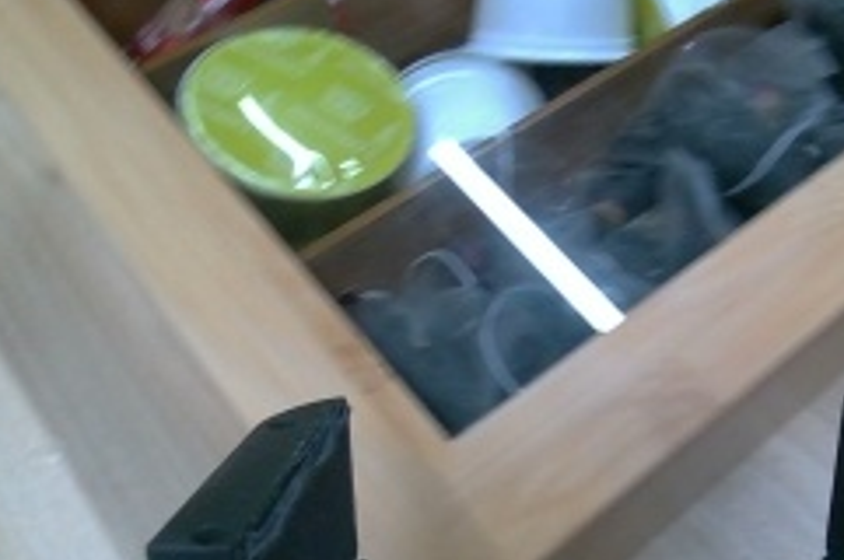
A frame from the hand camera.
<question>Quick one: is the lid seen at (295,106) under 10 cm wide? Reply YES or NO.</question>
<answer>YES</answer>
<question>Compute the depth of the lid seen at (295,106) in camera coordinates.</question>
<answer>17.6 cm</answer>
